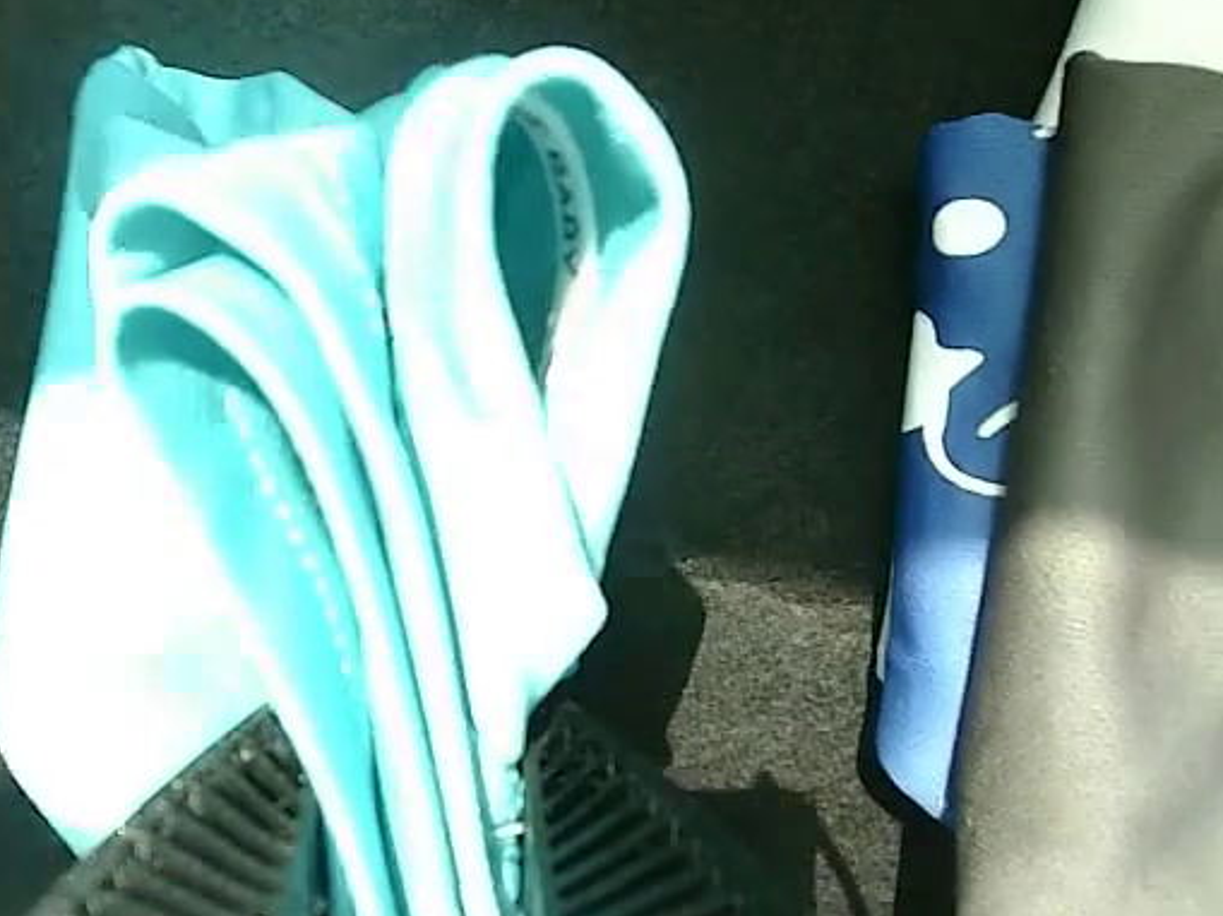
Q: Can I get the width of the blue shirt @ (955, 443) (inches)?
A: About 0.8 inches.
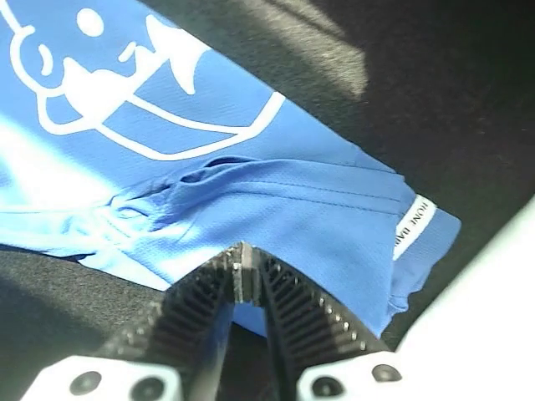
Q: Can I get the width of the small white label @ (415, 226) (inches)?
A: About 0.5 inches.
